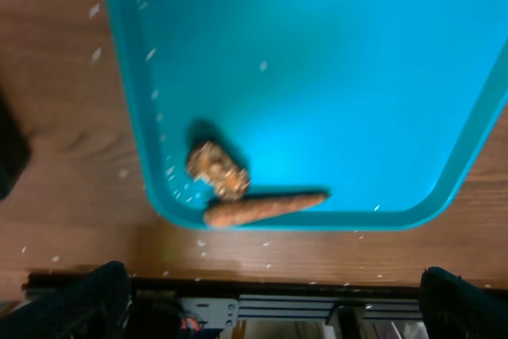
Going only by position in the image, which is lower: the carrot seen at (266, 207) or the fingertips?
The fingertips are lower in the image.
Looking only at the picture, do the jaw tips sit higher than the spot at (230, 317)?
Yes.
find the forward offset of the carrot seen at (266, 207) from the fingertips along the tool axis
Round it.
18 centimeters.
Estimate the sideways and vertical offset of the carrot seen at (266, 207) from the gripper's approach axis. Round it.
Left 1 centimeter and down 9 centimeters.
